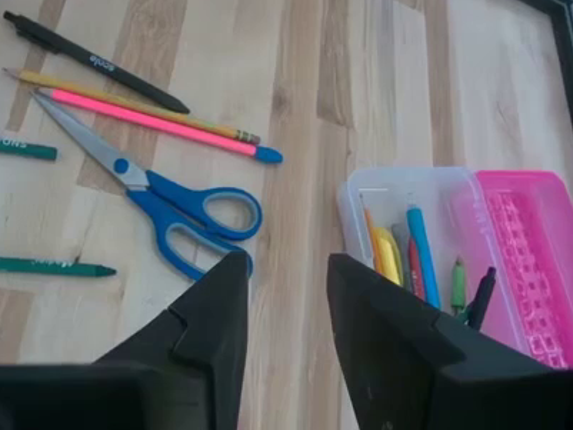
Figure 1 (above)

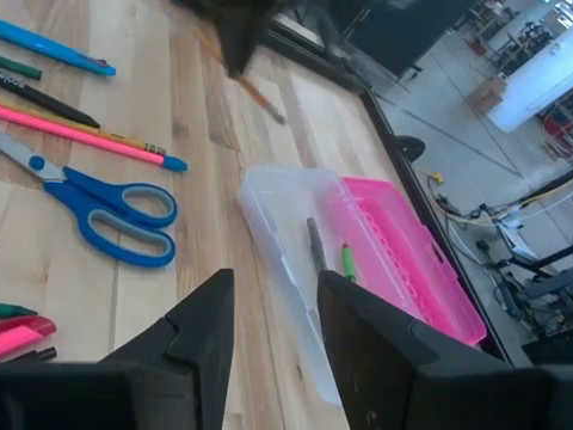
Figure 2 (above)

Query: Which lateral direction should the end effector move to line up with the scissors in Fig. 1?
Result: Left.
